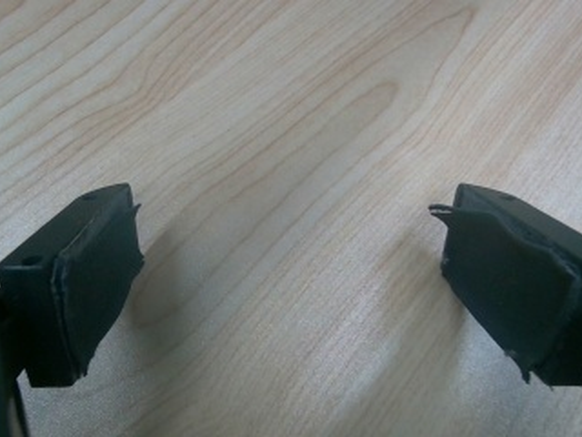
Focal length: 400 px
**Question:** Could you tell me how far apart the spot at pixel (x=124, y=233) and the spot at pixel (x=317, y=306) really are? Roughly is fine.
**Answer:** Approx. 5 cm

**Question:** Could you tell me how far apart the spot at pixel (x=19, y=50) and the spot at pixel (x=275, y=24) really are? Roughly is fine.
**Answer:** Approx. 9 cm

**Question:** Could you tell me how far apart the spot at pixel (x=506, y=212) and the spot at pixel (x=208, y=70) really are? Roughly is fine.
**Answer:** Approx. 10 cm

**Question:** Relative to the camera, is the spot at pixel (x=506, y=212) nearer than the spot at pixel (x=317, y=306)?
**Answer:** Yes

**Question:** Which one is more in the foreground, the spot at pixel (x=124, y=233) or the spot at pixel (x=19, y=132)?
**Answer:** The spot at pixel (x=124, y=233)

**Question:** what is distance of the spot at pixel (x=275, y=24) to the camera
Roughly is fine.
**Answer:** Approx. 14 cm

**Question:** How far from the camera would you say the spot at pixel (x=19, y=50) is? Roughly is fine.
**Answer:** Approx. 13 cm

